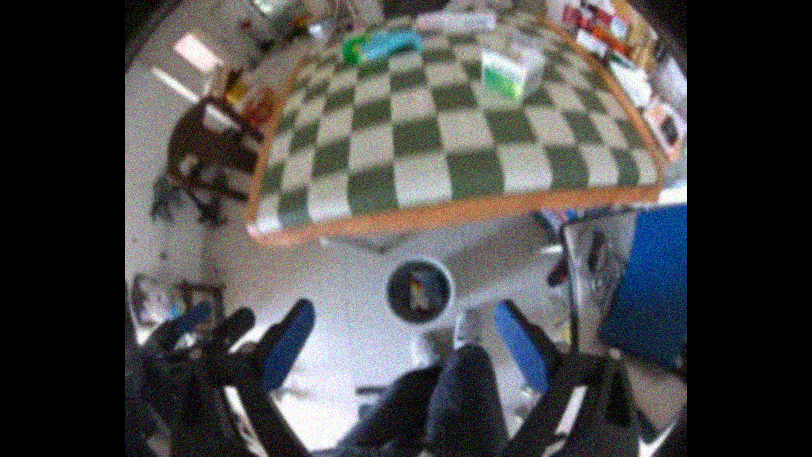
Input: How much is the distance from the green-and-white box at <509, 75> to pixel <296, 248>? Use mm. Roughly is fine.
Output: 1284 millimeters
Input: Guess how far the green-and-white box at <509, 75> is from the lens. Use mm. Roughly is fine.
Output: 240 millimeters
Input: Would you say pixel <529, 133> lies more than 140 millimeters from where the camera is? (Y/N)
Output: Y
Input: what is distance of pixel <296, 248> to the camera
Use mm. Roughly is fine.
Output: 1182 millimeters
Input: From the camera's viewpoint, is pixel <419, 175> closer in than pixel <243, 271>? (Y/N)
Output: Y
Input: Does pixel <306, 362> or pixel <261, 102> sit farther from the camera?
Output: pixel <261, 102>
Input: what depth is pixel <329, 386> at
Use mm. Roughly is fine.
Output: 964 millimeters
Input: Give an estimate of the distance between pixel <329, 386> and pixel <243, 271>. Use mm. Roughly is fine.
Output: 1027 millimeters
